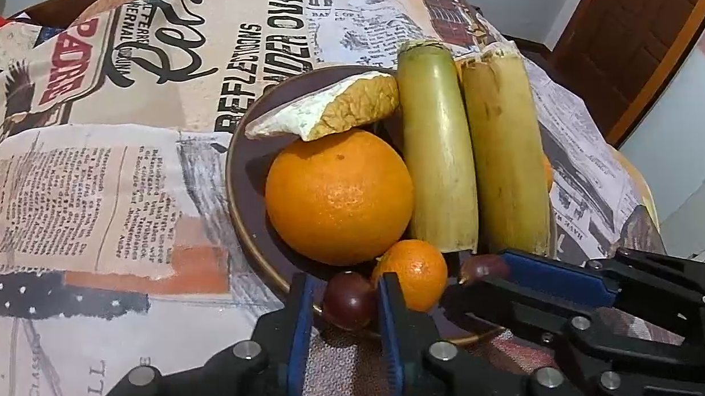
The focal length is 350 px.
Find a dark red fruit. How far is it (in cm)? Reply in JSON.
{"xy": [348, 299], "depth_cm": 12.2}
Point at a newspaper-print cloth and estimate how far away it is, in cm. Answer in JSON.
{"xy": [90, 182], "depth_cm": 14.5}
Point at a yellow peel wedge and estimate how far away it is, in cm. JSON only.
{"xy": [330, 107], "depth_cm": 13.6}
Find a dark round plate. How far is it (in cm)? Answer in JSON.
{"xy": [247, 221], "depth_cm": 15.0}
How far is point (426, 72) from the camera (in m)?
0.17
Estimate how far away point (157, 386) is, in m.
0.06
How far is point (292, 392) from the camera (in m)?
0.07
